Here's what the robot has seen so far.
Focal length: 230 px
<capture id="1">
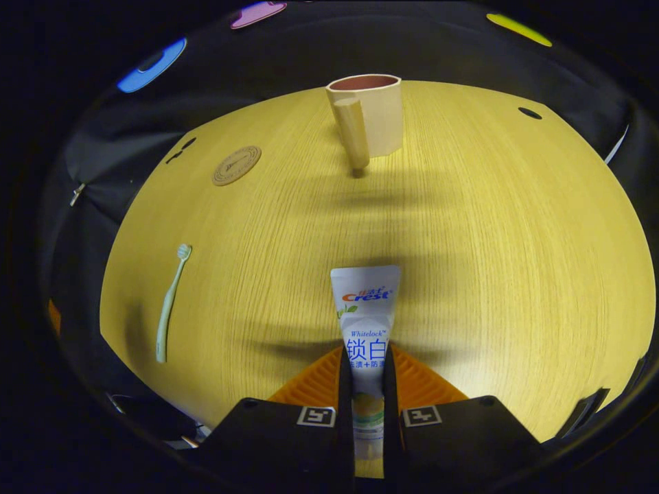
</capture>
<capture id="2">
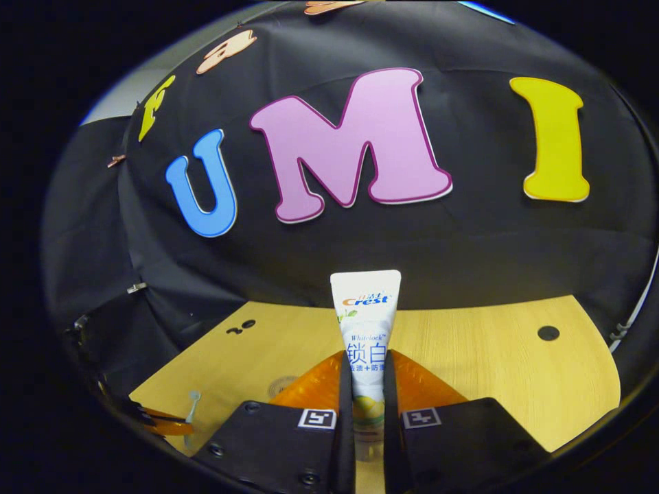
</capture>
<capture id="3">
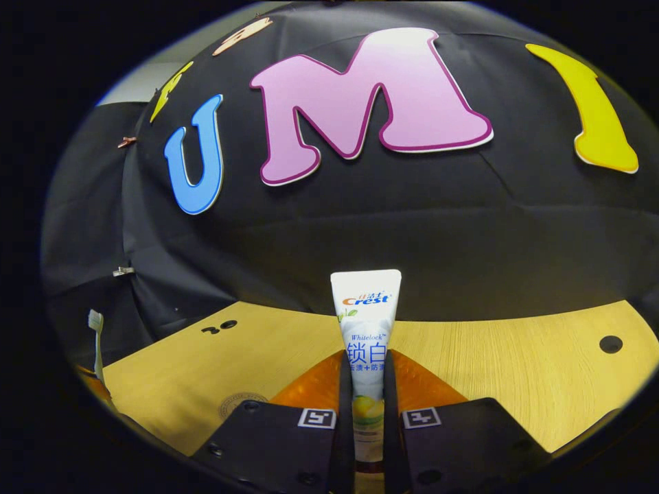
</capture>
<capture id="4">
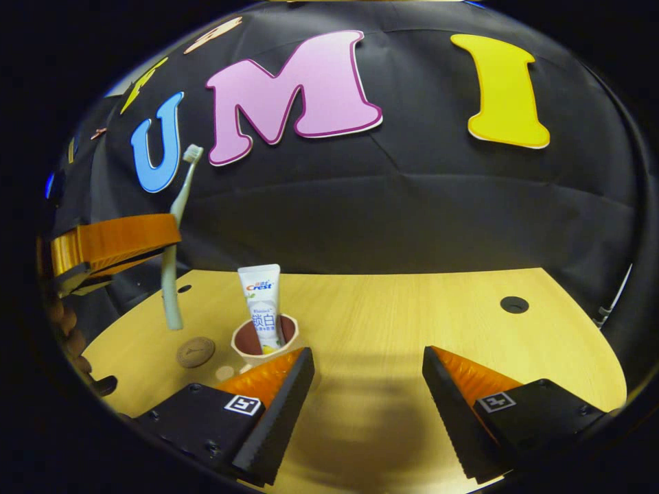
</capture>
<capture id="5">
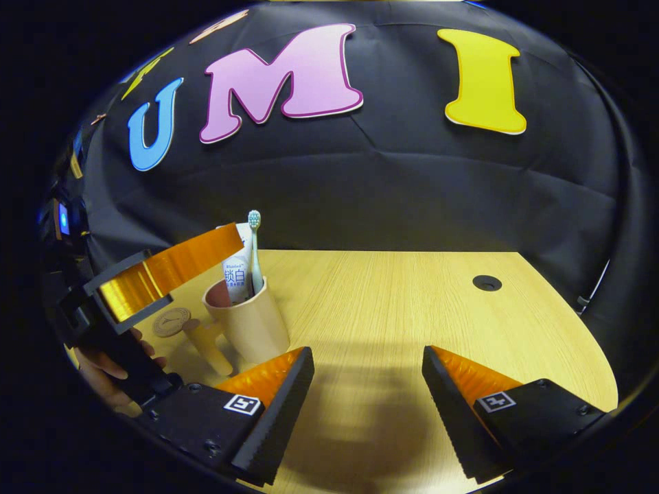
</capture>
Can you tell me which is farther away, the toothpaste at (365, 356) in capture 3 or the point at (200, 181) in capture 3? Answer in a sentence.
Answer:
Ranking the toothpaste at (365, 356) in capture 3 and the point at (200, 181) in capture 3 by depth, the farther comes out as the point at (200, 181) in capture 3.
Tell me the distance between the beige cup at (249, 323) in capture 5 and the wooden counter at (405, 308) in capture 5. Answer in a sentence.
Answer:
The distance from the beige cup at (249, 323) in capture 5 to the wooden counter at (405, 308) in capture 5 is 0.224 metres.
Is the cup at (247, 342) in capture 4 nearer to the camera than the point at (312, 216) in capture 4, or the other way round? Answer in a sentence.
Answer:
When the point at (312, 216) in capture 4 and the cup at (247, 342) in capture 4 are compared by distance to the camera, the closer is the cup at (247, 342) in capture 4.
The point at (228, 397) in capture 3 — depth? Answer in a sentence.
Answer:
The distance from the camera to the point at (228, 397) in capture 3 comes out to 0.256 metres.
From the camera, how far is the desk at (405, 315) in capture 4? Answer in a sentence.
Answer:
From where the picture was taken, the desk at (405, 315) in capture 4 is about 0.346 metres away.
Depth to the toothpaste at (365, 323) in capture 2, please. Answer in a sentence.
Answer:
Measured from the camera, the toothpaste at (365, 323) in capture 2 is 0.126 metres away.
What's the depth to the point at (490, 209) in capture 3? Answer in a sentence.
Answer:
The point at (490, 209) in capture 3 has a depth from the camera of 0.242 metres.
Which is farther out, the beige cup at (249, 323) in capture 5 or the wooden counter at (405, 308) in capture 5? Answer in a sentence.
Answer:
Of the two, the beige cup at (249, 323) in capture 5 and the wooden counter at (405, 308) in capture 5, the farther is the wooden counter.
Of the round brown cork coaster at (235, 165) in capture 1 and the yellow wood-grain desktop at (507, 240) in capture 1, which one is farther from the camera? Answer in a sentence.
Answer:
In terms of distance to the camera, between the yellow wood-grain desktop at (507, 240) in capture 1 and the round brown cork coaster at (235, 165) in capture 1 the larger belongs to the round brown cork coaster.
